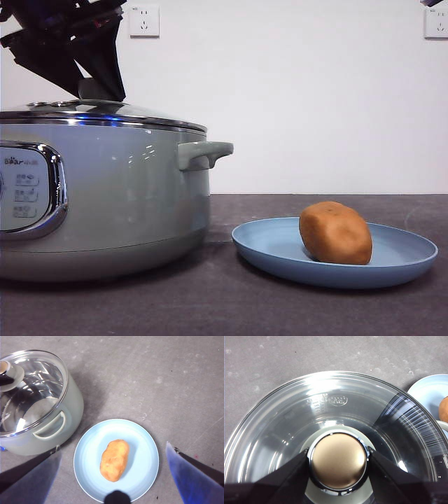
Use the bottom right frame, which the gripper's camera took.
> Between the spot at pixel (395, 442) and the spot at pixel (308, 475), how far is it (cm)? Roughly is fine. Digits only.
13
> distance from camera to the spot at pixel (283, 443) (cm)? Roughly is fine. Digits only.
21
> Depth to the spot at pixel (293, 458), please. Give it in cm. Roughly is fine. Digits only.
11
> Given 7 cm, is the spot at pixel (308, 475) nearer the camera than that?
No.
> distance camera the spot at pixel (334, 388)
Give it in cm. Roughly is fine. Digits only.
21
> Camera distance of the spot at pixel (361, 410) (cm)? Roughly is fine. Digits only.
22
